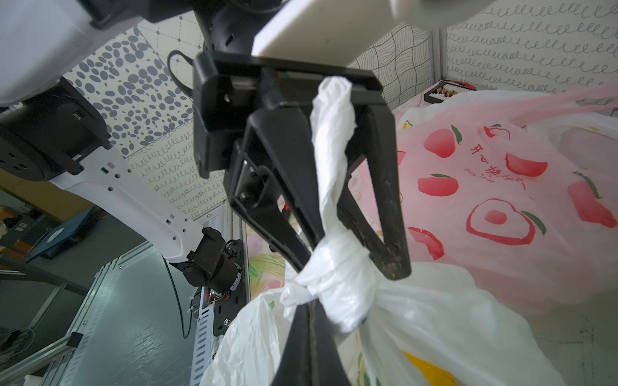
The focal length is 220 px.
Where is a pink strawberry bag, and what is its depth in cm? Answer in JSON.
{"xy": [507, 213], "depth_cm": 26.5}
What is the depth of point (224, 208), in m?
0.702
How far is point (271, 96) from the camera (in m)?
0.083
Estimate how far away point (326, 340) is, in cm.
7.1
